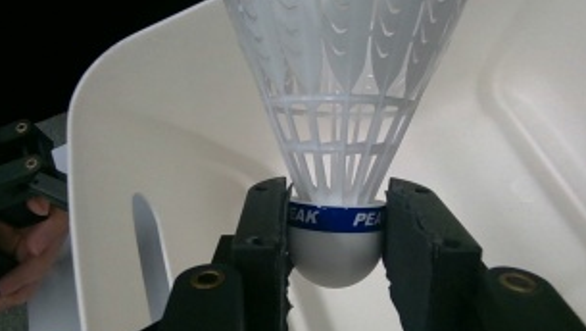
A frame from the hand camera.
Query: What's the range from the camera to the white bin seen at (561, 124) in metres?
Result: 0.267
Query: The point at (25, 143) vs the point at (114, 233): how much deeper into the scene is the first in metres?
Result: 0.033
